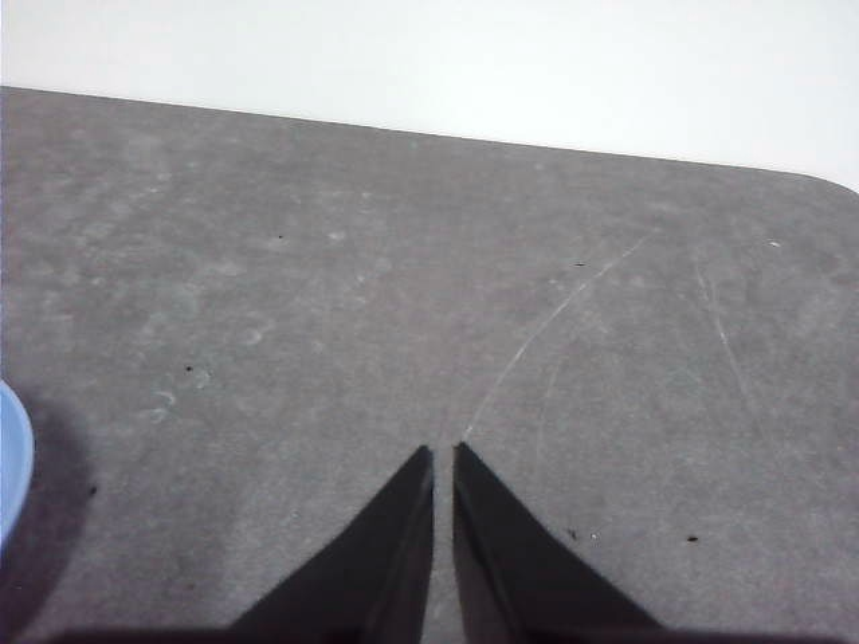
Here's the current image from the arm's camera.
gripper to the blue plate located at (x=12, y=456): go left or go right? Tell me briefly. My answer: left.
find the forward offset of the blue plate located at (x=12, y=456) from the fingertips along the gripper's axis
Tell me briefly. About 4 inches along the axis.
